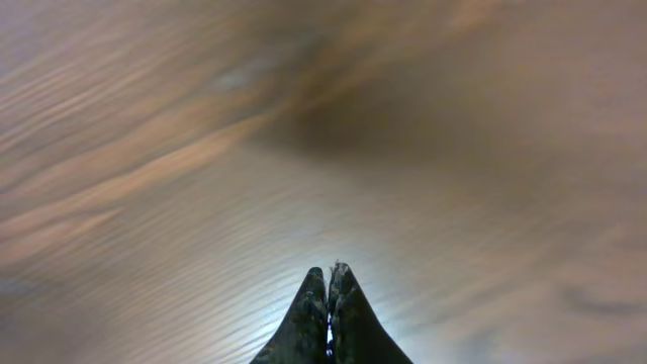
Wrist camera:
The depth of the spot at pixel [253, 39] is 22.9 centimetres.
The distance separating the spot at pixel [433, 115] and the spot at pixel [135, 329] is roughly 24.9 centimetres.
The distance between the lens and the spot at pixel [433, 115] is 22.1 centimetres.
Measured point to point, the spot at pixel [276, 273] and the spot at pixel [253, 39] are 16.2 centimetres apart.
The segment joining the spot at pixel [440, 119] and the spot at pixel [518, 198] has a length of 7.3 centimetres.
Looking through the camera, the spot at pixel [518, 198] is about 21.6 centimetres away.
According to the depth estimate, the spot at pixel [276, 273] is 22.1 centimetres from the camera.
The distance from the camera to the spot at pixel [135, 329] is 22.3 centimetres.
